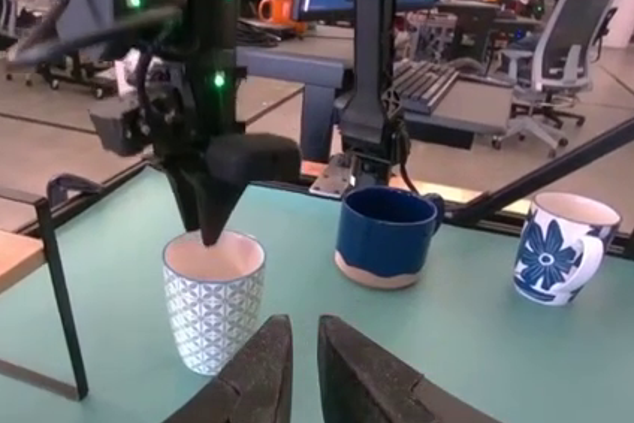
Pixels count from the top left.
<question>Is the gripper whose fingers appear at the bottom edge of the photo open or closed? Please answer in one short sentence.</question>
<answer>The gripper is slightly open, with a narrow gap between its fingers.</answer>
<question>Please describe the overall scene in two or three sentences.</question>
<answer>Several cups stand on a pale green work surface, and a black robotic arm reaches down into one of them. The dark fingers of another gripper are visible in the foreground. Behind the work surface is an indoor workspace with office chairs and assorted equipment.</answer>
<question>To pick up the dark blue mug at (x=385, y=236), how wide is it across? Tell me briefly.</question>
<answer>The width across the dark blue mug at (x=385, y=236) works out to 9.9cm.</answer>
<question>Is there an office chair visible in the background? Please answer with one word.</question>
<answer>Yes</answer>
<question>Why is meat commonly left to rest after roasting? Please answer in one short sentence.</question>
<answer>Resting helps the meat retain its juices when it is carved.</answer>
